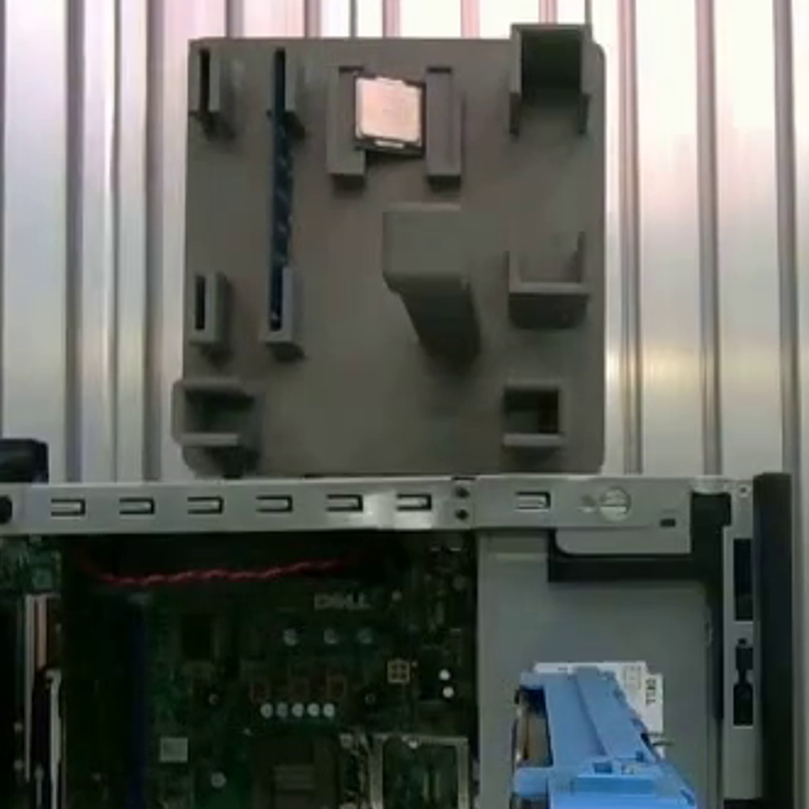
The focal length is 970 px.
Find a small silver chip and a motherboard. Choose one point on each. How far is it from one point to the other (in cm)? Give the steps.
Small silver chip: at (388, 108), depth ≈ 46.9 cm
Motherboard: at (222, 756), depth ≈ 45.9 cm
Offset in the image plane ≈ 32.3 cm
Depth offset = 46.9 - 45.9 = 1.0 cm
Straight-line distance = √(offset in the image plane² + depth offset²) = √(32.3² + 1.0²) = 32.3 cm
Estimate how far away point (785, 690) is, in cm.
31.0
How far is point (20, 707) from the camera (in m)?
0.46
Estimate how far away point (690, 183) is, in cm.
48.9
